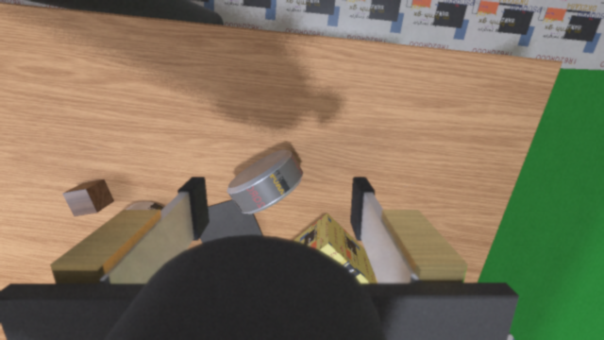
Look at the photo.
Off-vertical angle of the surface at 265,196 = 81°
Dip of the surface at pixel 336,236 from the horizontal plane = 90°
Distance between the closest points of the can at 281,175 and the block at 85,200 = 18.5 cm
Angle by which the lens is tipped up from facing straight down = 21°
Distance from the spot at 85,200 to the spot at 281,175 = 26.7 cm
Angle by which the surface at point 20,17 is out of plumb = 90°
